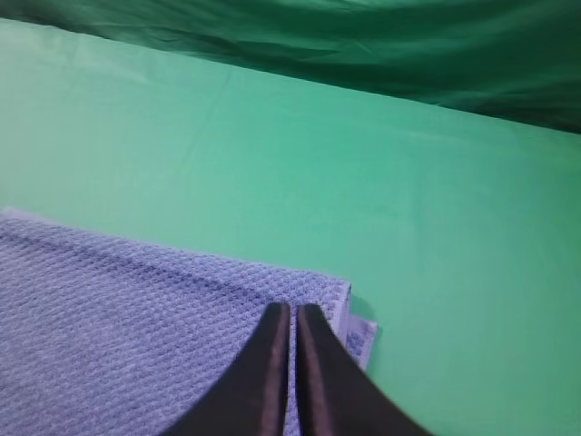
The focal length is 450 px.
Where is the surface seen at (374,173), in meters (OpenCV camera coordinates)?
(0.092, -0.037, 0.486)

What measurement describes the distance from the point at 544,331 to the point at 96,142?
50.0cm

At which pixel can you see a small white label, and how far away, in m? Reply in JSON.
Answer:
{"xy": [360, 338], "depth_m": 0.391}

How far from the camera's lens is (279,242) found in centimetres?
44.8

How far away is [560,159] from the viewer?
0.48m

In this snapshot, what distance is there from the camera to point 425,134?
0.51m

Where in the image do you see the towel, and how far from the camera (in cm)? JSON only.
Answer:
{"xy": [200, 309], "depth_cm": 39.4}

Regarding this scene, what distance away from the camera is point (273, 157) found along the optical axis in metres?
0.50

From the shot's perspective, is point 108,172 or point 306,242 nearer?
point 306,242

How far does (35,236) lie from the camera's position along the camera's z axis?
43.3cm

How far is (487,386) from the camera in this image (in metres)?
0.37

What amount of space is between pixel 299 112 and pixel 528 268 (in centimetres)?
29.5

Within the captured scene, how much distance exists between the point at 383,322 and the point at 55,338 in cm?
28.3

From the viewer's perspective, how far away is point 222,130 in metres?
0.53

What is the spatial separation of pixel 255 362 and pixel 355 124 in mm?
461

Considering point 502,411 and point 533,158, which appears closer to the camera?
point 502,411

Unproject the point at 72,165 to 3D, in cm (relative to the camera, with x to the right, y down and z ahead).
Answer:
(-24.5, -4.7, 51.1)

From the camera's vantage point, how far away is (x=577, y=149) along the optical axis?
488mm

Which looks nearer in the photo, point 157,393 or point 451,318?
point 157,393
